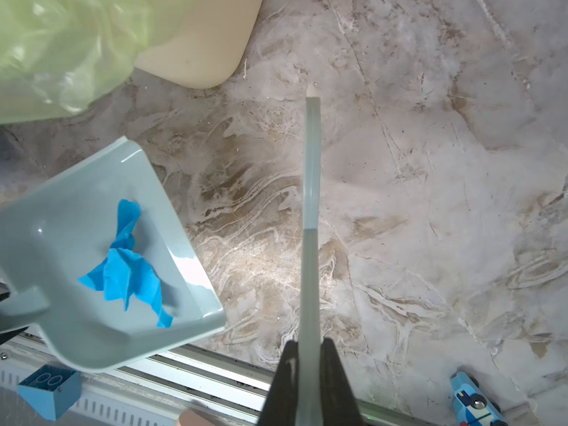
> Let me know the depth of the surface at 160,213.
Around 0.180 m.
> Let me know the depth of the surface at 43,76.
Around 0.088 m.
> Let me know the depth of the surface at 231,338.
Around 0.324 m.
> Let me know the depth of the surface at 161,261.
Around 0.190 m.
